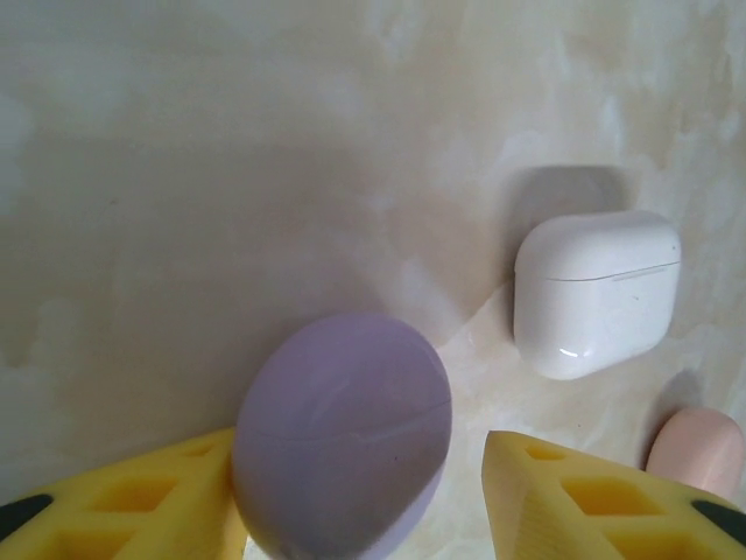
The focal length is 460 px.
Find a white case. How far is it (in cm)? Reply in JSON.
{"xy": [597, 274], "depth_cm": 11.3}
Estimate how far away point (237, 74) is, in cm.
8.2
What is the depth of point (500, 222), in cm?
12.1
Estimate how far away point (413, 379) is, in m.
0.08
